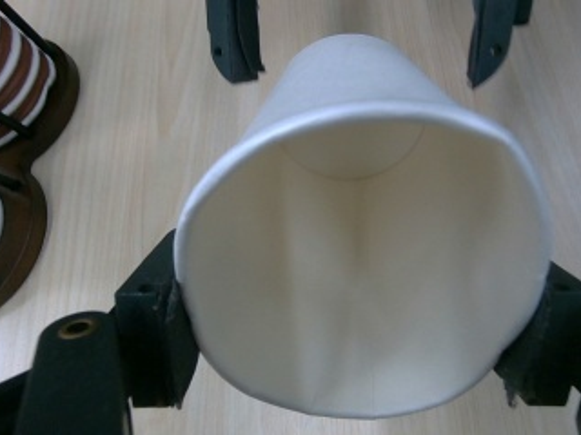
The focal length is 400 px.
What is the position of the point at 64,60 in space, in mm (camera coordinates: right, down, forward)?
(-161, -112, 283)

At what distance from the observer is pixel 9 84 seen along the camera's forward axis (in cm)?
24.6

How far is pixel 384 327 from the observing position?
92 mm

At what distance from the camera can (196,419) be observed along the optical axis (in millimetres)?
189

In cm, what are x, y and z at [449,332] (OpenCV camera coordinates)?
(3.4, 2.4, 8.3)

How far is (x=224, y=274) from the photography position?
0.084 m

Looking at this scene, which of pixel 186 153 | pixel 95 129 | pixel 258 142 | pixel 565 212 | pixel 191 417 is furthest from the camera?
pixel 95 129

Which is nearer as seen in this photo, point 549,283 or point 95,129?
point 549,283

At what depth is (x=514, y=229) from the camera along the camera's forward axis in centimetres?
7.0

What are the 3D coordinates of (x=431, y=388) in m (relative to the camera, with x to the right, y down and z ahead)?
(0.029, 0.035, 0.080)

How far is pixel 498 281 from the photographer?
7.5 centimetres

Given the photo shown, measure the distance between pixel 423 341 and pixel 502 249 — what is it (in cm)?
2.7

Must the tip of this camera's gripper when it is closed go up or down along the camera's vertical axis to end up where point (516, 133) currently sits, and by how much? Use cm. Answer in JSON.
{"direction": "up", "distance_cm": 4.9}

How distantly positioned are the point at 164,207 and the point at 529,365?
8.06 inches

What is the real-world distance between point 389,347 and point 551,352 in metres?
0.032

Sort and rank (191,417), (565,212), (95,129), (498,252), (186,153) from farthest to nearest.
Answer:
(95,129), (186,153), (191,417), (565,212), (498,252)

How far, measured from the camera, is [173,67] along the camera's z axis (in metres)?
0.268

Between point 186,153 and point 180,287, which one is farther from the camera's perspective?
point 186,153

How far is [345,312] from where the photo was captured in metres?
0.097

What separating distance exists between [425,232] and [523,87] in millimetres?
144

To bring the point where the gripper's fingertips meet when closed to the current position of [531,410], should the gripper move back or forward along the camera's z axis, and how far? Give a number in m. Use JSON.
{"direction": "forward", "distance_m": 0.039}

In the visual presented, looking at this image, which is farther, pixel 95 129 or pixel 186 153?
pixel 95 129

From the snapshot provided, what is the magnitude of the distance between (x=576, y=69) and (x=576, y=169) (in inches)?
2.13

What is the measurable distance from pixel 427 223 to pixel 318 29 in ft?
0.613

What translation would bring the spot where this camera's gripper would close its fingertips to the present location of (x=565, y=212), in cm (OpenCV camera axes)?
(10.9, -1.0, 5.7)

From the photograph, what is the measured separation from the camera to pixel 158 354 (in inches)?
2.74

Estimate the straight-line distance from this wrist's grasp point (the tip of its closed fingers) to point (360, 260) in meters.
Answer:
0.009
